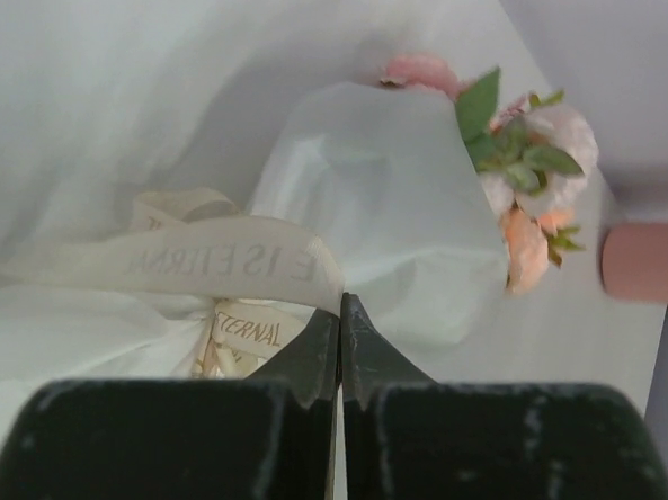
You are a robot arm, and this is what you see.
Operator: Find the distance between the surface at (110, 53) and the camera. (in centimetres)
Robot: That's 25 centimetres.
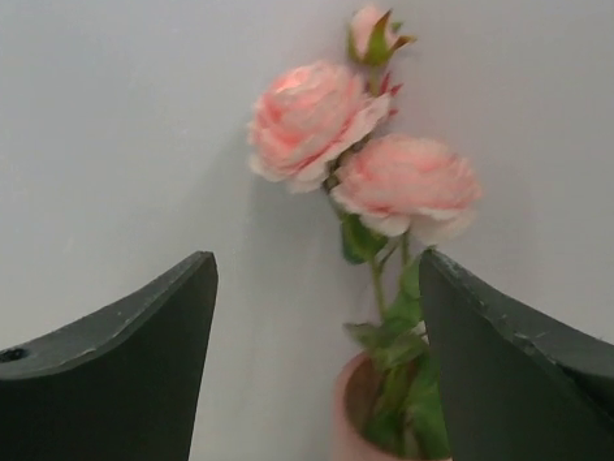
Operator: Find the distance between the surface at (358, 111) and the camera. (in centimetres)
Robot: That's 25 centimetres.
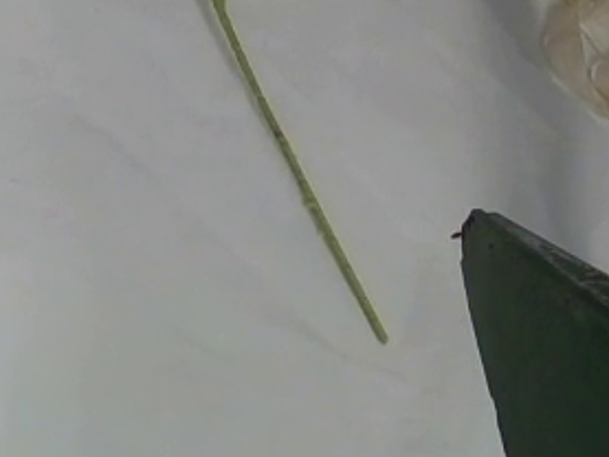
Operator: Find the distance between the surface at (508, 405) and the camera. (in centimetres)
Robot: That's 13 centimetres.
